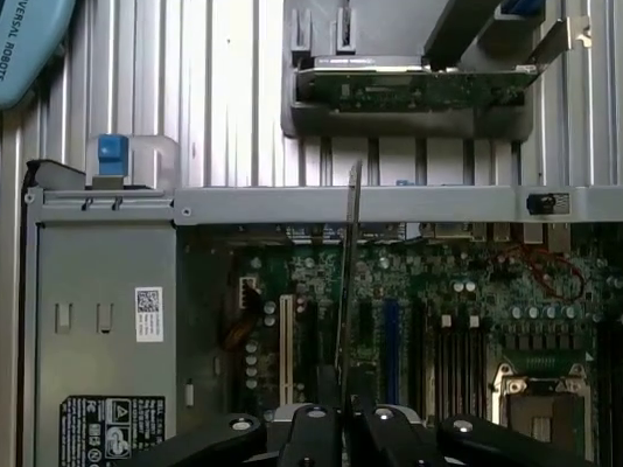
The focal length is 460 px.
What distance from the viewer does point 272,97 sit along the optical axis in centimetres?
39.2

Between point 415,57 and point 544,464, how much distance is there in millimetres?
276

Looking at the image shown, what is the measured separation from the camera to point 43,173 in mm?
219

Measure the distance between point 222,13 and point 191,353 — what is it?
298 millimetres

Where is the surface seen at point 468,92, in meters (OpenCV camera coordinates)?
(0.112, -0.100, 0.331)

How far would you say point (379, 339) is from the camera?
1.172 feet

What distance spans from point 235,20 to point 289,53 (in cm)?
5.8

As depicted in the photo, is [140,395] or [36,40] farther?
[36,40]

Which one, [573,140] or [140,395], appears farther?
[573,140]

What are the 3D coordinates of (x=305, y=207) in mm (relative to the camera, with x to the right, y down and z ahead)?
(-3, -12, 210)

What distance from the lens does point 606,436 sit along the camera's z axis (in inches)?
13.74

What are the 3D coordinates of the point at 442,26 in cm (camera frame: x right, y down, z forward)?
(9.3, -14.7, 33.2)

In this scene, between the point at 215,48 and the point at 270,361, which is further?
the point at 215,48

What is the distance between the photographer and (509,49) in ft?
1.269

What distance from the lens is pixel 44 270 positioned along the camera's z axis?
213 millimetres

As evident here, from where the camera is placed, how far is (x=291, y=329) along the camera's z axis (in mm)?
344

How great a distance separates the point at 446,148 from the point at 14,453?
43.6 centimetres

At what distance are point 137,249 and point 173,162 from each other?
57mm

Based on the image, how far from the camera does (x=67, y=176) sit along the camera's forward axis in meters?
0.235

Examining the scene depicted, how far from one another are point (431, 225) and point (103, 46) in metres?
0.325

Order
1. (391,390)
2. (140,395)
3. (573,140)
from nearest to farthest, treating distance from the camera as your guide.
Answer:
(140,395) < (391,390) < (573,140)

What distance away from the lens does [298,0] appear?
0.388m

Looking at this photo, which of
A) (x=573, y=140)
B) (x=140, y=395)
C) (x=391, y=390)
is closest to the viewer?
(x=140, y=395)
